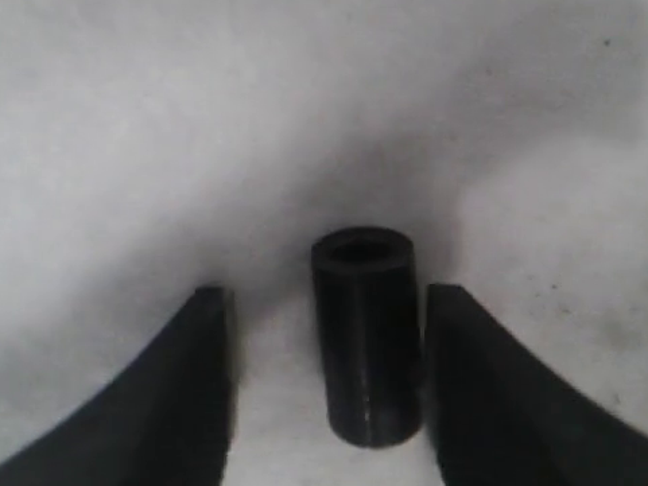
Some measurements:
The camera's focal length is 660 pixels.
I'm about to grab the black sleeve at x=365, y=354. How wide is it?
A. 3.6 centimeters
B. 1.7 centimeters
B
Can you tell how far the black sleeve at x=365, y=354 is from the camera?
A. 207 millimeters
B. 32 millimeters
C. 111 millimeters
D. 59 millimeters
C
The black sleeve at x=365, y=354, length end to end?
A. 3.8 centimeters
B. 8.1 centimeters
A
